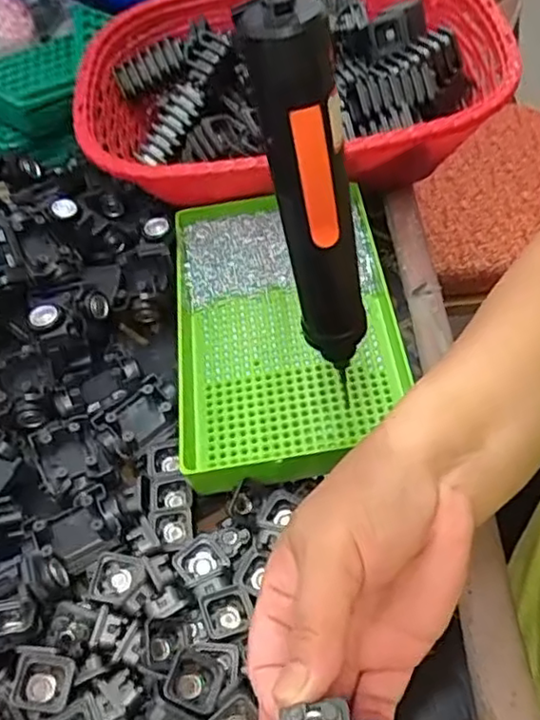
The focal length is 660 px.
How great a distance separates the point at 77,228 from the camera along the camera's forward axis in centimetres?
53.6

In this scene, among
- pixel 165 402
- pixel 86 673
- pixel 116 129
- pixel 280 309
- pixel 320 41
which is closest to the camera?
pixel 320 41

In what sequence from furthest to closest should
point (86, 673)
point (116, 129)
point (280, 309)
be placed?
point (116, 129) > point (280, 309) > point (86, 673)

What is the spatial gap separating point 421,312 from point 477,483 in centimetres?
21.3

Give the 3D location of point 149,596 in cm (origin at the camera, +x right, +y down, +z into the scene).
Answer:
(-6.7, 13.2, 36.4)

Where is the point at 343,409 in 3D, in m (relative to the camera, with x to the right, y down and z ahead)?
(0.049, 0.033, 0.430)

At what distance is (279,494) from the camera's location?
0.399 meters

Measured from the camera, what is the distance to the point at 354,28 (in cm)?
56.4

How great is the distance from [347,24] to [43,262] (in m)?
0.318

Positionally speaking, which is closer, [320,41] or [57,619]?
[320,41]

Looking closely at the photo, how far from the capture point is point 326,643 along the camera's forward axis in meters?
0.244

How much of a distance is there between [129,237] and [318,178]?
32.0 centimetres

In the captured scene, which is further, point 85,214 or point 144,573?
point 85,214

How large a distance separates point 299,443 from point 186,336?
129 mm

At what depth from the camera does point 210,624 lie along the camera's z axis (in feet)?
1.151

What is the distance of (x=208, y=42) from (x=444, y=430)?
417mm

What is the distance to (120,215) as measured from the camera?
0.572 metres

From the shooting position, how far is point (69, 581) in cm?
39.1

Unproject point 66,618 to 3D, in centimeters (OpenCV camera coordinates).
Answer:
(-10.9, 13.9, 35.1)

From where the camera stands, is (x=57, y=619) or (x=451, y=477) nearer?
(x=451, y=477)

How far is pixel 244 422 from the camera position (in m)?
0.438

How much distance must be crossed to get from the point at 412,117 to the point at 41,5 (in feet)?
1.507

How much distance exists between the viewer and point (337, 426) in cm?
42.2
